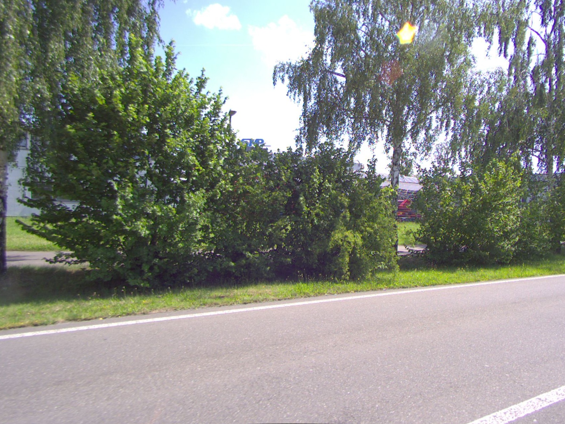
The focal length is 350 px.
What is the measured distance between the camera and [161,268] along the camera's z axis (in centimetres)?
762

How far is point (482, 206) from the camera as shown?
1076 cm

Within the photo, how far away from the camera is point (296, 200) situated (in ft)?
27.6

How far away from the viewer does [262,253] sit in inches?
327

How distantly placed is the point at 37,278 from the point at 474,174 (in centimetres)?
1191

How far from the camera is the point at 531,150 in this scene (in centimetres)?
1603

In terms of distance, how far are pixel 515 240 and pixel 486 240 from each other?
9.15 feet

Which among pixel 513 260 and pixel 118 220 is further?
pixel 513 260

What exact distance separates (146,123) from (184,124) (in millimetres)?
1107

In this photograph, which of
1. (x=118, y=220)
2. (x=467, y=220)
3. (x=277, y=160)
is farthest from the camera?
(x=467, y=220)

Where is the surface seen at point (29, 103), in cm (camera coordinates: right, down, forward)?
(-479, -197, 676)

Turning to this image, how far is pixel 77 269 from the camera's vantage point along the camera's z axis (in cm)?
774

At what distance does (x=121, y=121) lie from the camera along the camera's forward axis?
6286 millimetres

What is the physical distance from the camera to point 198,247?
7265 millimetres

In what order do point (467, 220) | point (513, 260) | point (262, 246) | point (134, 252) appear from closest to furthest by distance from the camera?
point (134, 252), point (262, 246), point (467, 220), point (513, 260)

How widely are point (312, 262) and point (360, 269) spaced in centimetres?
111

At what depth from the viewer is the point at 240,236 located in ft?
26.8

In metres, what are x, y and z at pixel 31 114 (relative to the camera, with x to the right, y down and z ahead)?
(-5.01, -1.87, 7.14)

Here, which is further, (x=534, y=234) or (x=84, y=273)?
(x=534, y=234)

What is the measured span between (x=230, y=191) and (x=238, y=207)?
0.41 m

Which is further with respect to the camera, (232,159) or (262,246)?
(232,159)

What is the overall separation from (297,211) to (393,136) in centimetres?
420

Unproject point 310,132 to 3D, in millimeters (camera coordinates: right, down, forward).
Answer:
(816, -2200, 9984)
